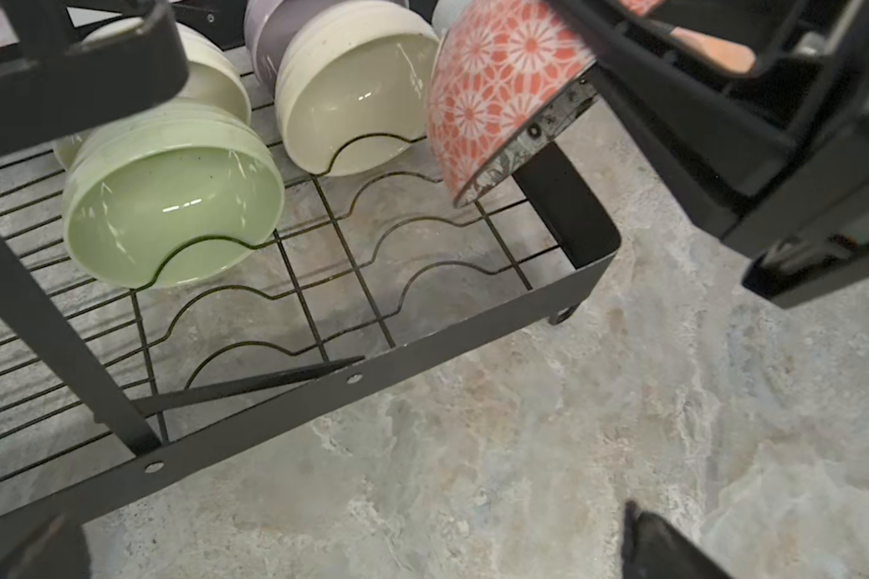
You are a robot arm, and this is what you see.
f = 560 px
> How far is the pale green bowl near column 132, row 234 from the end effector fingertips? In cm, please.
The fingertips are 27.1 centimetres from the pale green bowl near column 132, row 234.
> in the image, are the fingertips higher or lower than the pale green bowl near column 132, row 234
The fingertips are lower in the image.
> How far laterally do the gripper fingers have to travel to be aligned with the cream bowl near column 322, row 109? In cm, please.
Approximately 2.4 centimetres left.
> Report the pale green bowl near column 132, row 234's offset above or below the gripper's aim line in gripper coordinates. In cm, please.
In the gripper's own frame, the vertical correction needed to align with the pale green bowl near column 132, row 234 is 6.9 centimetres down.
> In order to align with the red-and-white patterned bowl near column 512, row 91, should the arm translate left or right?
Right, I think.
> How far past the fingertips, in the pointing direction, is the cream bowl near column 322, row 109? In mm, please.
Looks like 300 millimetres.
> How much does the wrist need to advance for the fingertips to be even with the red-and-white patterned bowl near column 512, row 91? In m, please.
The red-and-white patterned bowl near column 512, row 91: 0.095 metres.
